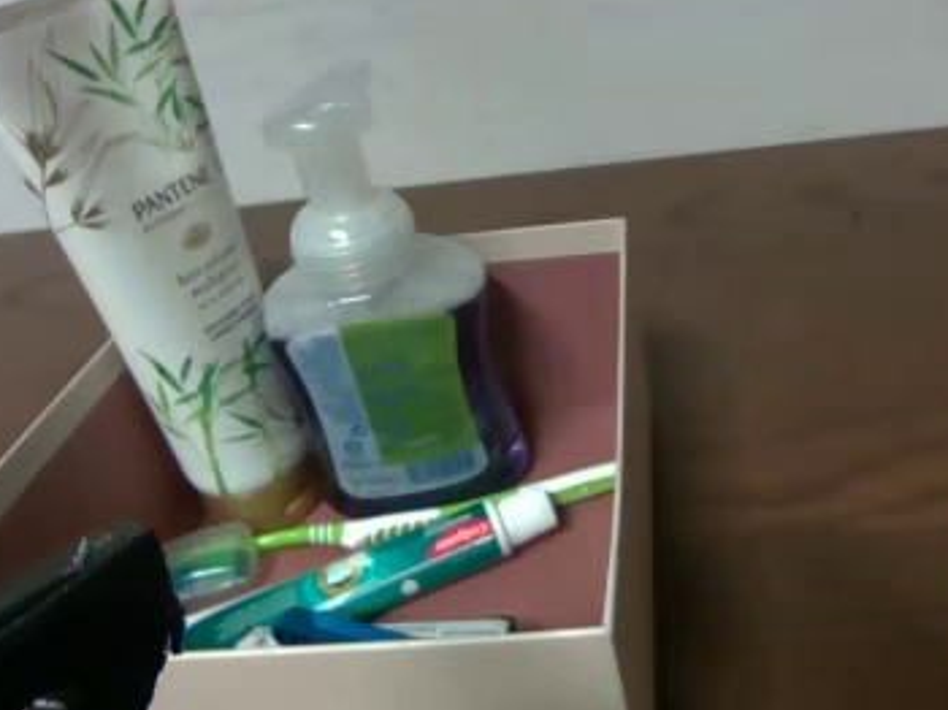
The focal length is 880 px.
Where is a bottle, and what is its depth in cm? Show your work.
Position in the image: (375, 310)
Endpoints: (320, 78), (428, 504)
Span in the image = sqrt((428 - 320)^2 + (504 - 78)^2) = 439 px
Actual span: about 15.9 cm
Depth = focal length * actual span / span in the image = 880 * 15.9 / 439 = 31.9 cm
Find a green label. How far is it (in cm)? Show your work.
Position in the image: (404, 364)
Endpoints: (361, 399), (459, 379)
Span in the image = sqrt((459 - 361)^2 + (399 - 379)^2) = 100 px
Actual span: about 3.4 cm
Depth = focal length * actual span / span in the image = 880 * 3.4 / 100 = 29.9 cm
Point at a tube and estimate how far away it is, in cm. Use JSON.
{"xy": [66, 58], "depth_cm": 26.3}
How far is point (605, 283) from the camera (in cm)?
34.9
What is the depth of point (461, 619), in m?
0.30
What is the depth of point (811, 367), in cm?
39.1
